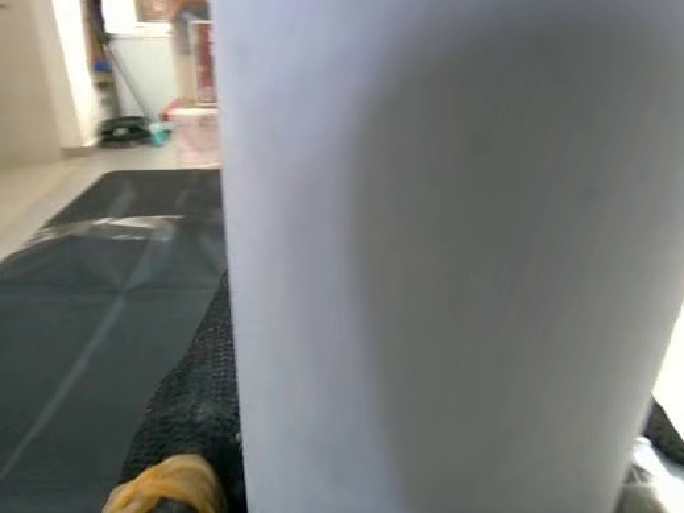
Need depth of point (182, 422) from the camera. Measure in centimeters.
Looks like 6.7 centimeters.
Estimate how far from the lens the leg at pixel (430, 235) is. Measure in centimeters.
Close to 5.1 centimeters.
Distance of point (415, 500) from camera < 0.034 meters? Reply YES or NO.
NO
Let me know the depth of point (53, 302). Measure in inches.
The depth is 17.1 inches.
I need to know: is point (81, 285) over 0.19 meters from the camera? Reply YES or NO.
YES
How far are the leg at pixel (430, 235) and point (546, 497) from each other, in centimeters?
approx 3.5 centimeters
